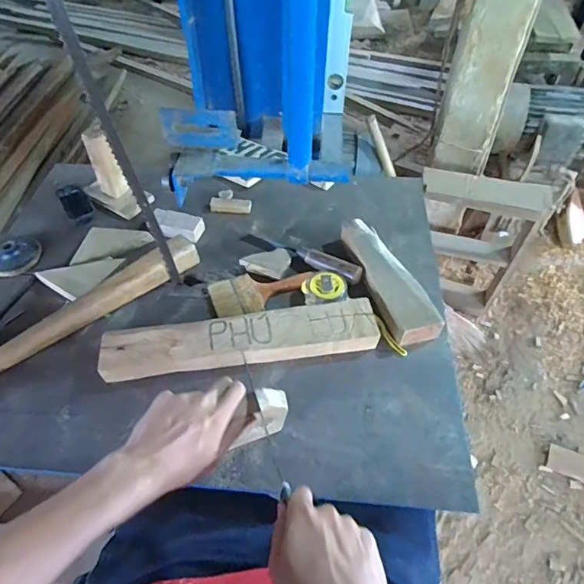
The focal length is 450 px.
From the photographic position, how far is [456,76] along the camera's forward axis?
4.031ft

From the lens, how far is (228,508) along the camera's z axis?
557 mm

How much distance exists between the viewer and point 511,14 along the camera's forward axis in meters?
1.090

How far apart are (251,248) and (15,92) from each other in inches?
61.58

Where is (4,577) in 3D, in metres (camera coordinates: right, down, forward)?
(-0.217, 0.215, 0.331)

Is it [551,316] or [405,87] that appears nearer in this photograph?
[551,316]

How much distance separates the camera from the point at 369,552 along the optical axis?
37.4cm

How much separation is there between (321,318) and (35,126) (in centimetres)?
169.2

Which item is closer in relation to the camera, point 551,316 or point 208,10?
point 208,10

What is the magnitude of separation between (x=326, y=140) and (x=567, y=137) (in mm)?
847

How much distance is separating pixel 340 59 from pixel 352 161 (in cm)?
36.0

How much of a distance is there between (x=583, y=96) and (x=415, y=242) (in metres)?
1.026

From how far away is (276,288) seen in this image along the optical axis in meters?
0.729

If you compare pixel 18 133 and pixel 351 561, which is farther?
pixel 18 133

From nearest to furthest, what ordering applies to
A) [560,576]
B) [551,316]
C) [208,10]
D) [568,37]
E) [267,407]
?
[267,407] → [208,10] → [560,576] → [568,37] → [551,316]

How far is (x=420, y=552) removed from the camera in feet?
1.829

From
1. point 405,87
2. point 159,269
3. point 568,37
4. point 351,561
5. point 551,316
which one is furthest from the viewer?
point 405,87

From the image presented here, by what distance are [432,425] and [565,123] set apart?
121.4 cm

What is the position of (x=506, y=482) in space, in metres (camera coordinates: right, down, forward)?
(0.605, 0.538, 1.296)

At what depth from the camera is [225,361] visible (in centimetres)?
64.0

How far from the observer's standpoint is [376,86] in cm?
261.4

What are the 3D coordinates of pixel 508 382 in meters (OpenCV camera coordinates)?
(0.712, 0.296, 1.507)

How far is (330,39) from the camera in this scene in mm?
977
